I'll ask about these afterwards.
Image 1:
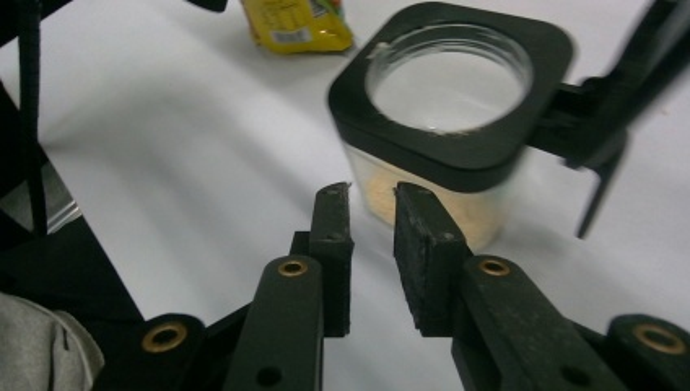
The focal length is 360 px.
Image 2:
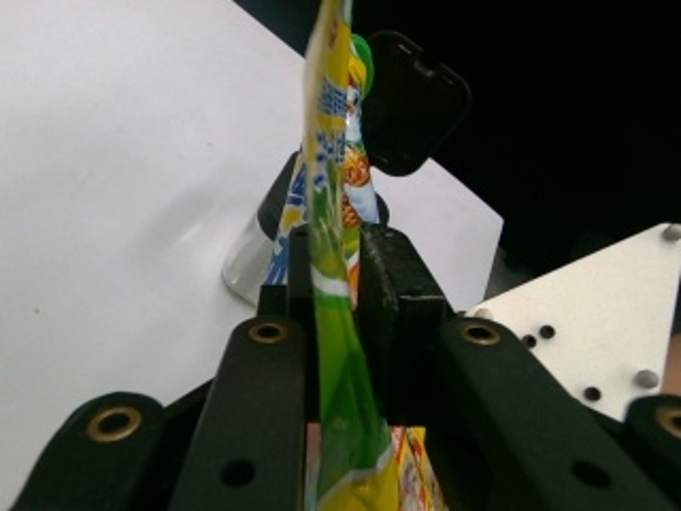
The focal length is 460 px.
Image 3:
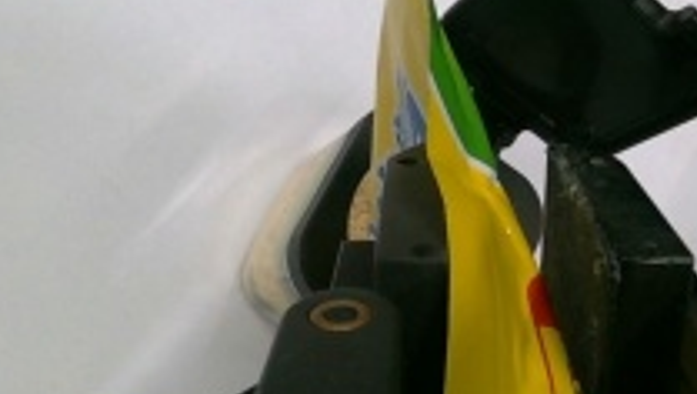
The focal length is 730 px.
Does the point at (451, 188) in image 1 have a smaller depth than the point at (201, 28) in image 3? Yes.
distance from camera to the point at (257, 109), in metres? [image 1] 0.263 metres.
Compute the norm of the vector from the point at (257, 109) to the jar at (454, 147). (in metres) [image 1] 0.189 metres.
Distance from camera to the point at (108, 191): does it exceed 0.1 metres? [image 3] Yes.
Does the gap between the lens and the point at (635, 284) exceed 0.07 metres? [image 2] Yes.
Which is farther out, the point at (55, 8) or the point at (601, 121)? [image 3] The point at (55, 8).
